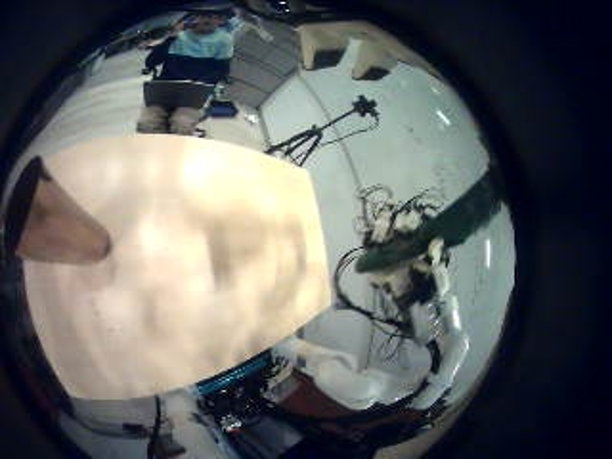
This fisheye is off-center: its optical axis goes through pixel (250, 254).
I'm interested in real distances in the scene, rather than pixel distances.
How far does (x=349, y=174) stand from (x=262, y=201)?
35.67 inches

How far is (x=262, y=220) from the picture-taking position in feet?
1.646

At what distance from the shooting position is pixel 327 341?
1.199m

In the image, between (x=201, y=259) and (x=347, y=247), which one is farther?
(x=347, y=247)

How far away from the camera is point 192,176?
36.5 centimetres

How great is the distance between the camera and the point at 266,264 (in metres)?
0.495

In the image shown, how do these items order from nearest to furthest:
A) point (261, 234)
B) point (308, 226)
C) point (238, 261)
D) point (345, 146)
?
1. point (238, 261)
2. point (261, 234)
3. point (308, 226)
4. point (345, 146)

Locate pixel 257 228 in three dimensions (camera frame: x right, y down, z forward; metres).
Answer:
(0.018, -0.090, 0.484)

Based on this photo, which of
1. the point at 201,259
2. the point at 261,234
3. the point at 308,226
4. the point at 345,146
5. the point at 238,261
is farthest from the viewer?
the point at 345,146

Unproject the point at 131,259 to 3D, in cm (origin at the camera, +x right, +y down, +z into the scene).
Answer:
(-28.1, 1.0, 27.0)

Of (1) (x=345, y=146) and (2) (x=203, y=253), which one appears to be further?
(1) (x=345, y=146)

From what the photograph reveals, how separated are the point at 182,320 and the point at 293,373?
1947 millimetres

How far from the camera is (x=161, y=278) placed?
0.308 metres

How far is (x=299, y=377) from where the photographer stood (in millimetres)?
1398

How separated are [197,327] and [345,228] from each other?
1179 millimetres

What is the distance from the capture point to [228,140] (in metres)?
1.244

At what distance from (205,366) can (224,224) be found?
42.7 cm

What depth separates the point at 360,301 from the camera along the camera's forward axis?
952mm

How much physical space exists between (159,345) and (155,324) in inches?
2.32

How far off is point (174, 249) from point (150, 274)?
0.086m

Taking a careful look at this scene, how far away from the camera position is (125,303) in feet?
0.823

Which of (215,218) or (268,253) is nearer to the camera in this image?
(215,218)

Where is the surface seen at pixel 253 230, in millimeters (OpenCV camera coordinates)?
(5, -82, 474)
